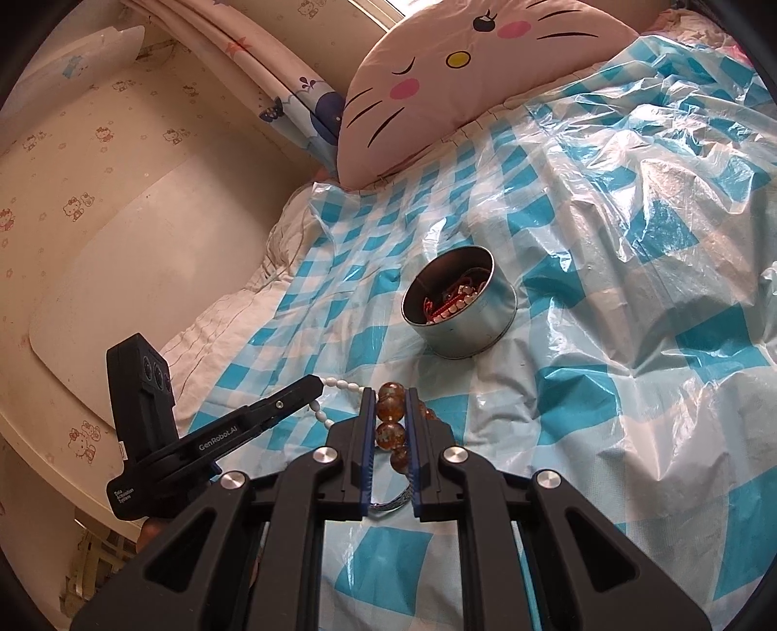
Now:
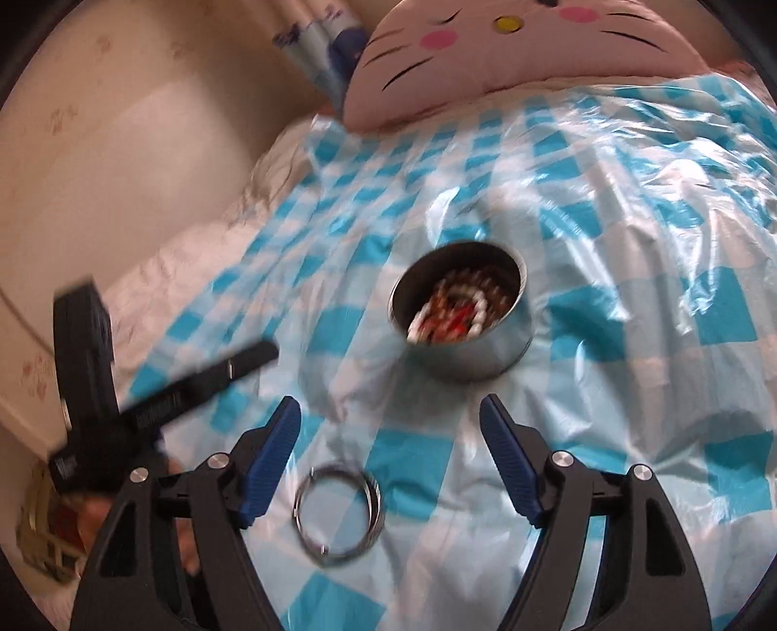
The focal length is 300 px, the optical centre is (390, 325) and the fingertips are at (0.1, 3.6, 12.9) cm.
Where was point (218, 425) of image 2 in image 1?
[275, 444]
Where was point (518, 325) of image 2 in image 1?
[501, 301]
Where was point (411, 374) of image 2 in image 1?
[429, 361]
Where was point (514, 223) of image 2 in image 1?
[489, 230]
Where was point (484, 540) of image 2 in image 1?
[503, 459]
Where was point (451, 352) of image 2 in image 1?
[452, 327]
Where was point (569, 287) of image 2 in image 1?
[535, 263]
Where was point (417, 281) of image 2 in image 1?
[421, 290]
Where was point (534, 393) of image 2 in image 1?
[521, 342]
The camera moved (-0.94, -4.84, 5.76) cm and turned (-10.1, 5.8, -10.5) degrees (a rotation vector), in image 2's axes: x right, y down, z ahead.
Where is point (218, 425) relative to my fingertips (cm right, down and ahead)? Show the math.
Match in image 1: (275, 444)
Lens distortion: noticeable, but triangulation still works here
With the camera's turn undone = (275, 444) rotated by (10.1, -5.8, 10.5) degrees = (230, 365)
Parallax in y = 365 - 425 = -60 px
Pixels from centre = 365 - 325 = 40 px
Depth = (focal length · move down - pixels from centre · move ahead) / parallax = (300 · (-4.84) - 40 · 5.76) / (-60) = (-1452 - 230.4) / (-60) = -1682.4 / (-60) = 28.0 cm
Right of the camera ≈ -19.1 cm
Down from the camera ≈ 11.1 cm
Offset = (right, down, depth) - fingertips = (-19.1, 11.1, 28.0) - (0.1, 3.6, 12.9) = (-19.2, 7.5, 15.1) cm
Would closing now pinch that exact spot? no
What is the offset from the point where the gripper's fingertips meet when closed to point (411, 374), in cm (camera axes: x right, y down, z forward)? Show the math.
Match in image 1: (429, 361)
Lens distortion: small
With the camera's turn undone = (429, 361) rotated by (10.1, -5.8, 10.5) degrees = (396, 312)
Parallax in y = 312 - 374 = -62 px
Pixels from centre = 312 - 325 = -13 px
Depth = (focal length · move down - pixels from centre · move ahead) / parallax = (300 · (-4.84) - (-13) · 5.76) / (-62) = (-1452 - (-74.88)) / (-62) = -1377.12 / (-62) = 22.2 cm
Right of the camera = (x - centre x) · depth / focal length = (411 - 390) · 22.2 / 300 = 1.6 cm
Down from the camera = (y - centre y) · depth / focal length = (374 - 325) · 22.2 / 300 = 3.6 cm
Offset = (right, down, depth) - fingertips = (1.6, 3.6, 22.2) - (0.1, 3.6, 12.9) = (1.5, 0.0, 9.3) cm
Would closing now pinch that exact spot? no
